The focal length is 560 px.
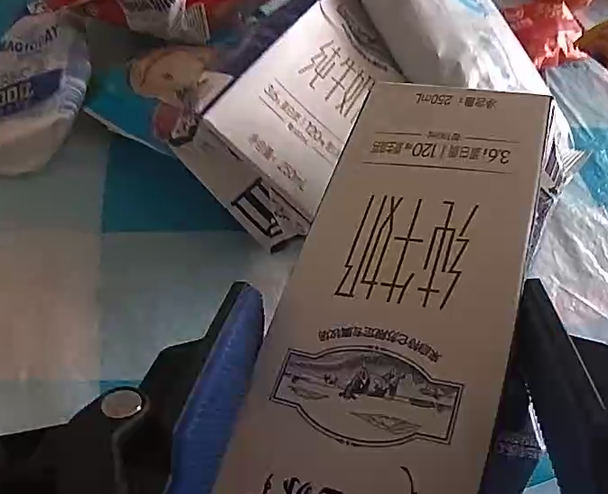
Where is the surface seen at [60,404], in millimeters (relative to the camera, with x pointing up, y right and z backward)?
(-51, -77, -159)

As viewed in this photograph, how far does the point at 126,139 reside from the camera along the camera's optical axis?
0.22 m

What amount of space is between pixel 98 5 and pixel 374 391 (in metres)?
0.19

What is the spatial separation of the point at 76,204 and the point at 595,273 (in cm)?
21.7

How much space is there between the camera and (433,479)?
0.09 m

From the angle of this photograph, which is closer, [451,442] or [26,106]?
[451,442]

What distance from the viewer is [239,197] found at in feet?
0.61

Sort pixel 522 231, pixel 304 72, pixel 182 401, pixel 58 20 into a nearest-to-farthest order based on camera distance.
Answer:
pixel 182 401 < pixel 522 231 < pixel 304 72 < pixel 58 20

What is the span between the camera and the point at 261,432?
104 millimetres

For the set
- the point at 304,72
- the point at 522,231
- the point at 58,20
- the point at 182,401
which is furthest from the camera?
the point at 58,20

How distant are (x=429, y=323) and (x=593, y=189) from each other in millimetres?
193

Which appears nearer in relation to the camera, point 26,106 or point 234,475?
point 234,475

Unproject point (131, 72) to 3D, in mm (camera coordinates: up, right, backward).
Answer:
(68, -72, -213)

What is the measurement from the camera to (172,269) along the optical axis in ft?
0.63

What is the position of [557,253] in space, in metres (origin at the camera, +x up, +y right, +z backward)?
(-0.005, 0.109, -0.225)

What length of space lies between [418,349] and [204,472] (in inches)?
1.84

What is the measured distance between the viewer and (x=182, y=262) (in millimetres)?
196

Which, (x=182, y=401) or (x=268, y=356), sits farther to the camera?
(x=268, y=356)

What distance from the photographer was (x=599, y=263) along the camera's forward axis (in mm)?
224

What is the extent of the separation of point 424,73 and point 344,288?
0.423 feet

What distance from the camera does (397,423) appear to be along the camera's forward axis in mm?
99

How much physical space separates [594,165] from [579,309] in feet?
0.32

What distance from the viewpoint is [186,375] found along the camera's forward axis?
9.0 cm
